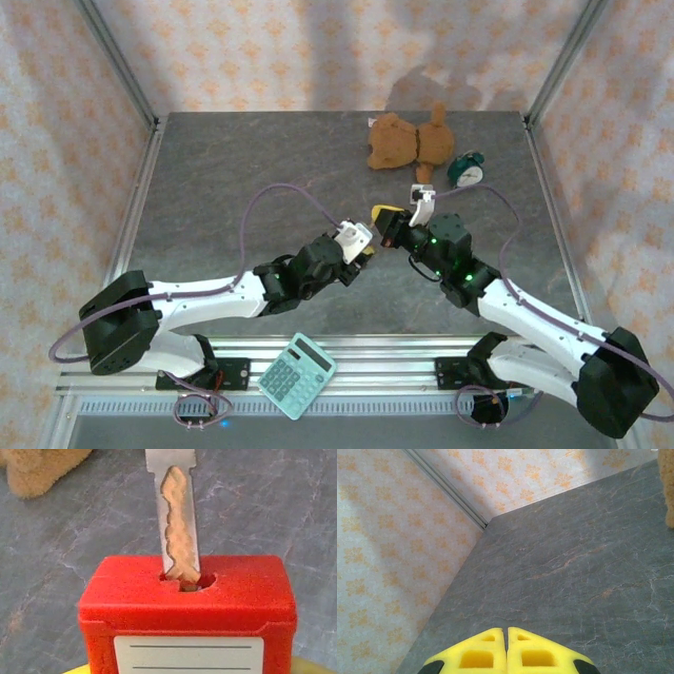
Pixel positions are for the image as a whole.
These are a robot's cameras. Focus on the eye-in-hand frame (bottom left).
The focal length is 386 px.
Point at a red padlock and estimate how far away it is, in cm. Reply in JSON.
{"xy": [189, 647], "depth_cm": 7.0}
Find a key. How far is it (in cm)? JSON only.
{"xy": [176, 491], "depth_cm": 7.5}
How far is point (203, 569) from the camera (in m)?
0.08
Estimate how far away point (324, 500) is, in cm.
33.7
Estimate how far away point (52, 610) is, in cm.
30.8
